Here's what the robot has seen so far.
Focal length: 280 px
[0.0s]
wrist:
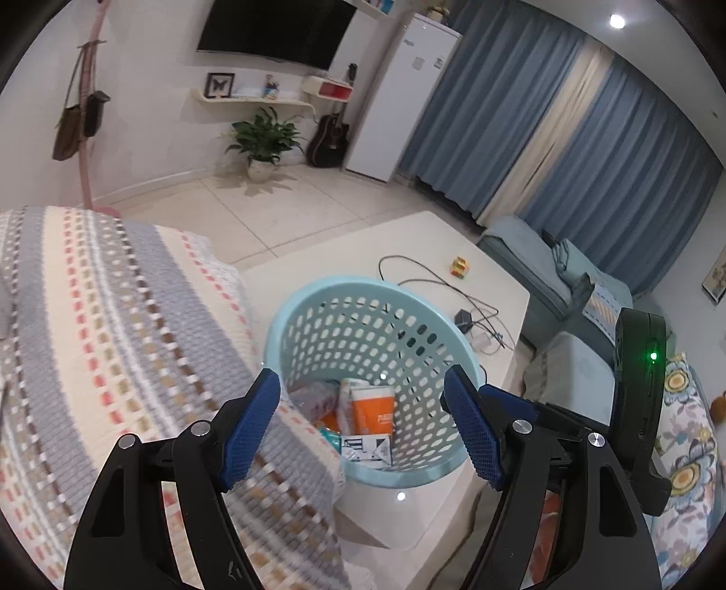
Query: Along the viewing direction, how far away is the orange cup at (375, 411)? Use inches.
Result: 15.9
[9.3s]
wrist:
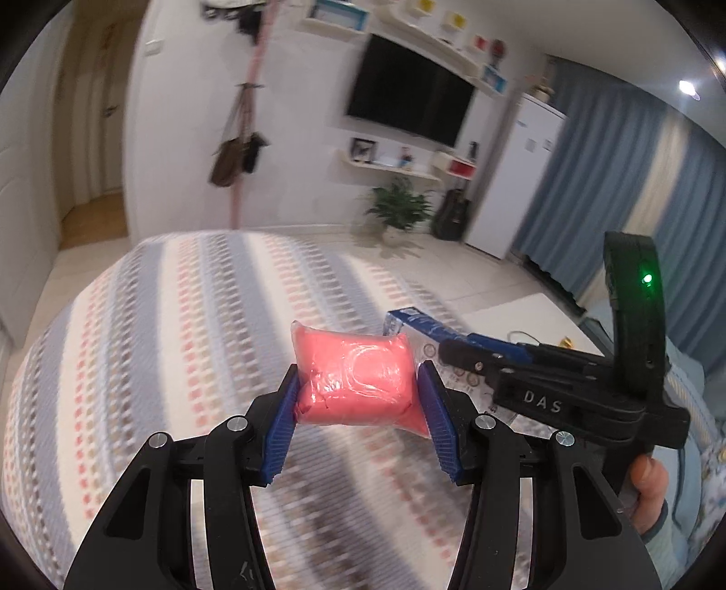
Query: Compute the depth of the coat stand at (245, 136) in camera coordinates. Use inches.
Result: 44.7
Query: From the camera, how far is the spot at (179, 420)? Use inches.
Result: 6.8
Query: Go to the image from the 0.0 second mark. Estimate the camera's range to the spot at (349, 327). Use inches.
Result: 16.8
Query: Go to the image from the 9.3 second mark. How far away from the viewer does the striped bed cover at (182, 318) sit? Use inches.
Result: 9.6
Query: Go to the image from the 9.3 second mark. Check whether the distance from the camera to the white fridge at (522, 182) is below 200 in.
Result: Yes.
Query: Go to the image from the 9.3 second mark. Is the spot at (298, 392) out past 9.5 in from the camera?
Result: No.
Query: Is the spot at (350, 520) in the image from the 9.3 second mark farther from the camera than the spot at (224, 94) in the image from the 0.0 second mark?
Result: No.
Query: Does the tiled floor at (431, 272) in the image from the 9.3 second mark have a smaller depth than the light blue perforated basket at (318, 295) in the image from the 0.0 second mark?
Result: No.
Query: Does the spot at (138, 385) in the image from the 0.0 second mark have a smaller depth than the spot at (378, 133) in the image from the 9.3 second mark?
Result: Yes.
